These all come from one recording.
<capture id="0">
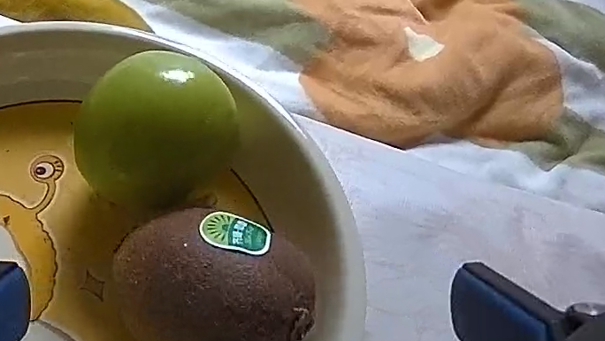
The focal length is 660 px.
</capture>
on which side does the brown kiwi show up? Left.
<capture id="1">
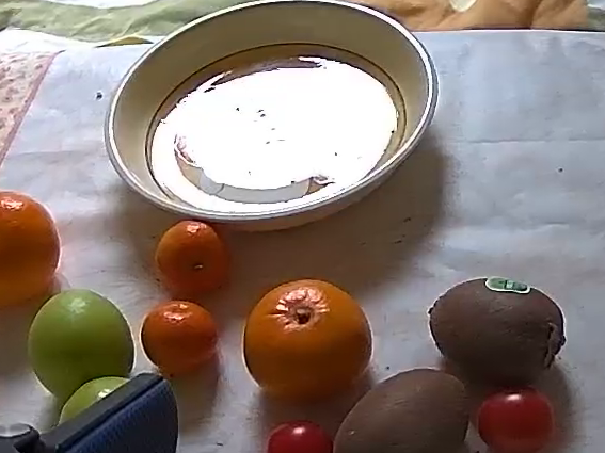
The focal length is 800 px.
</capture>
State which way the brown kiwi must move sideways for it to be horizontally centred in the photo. Left.
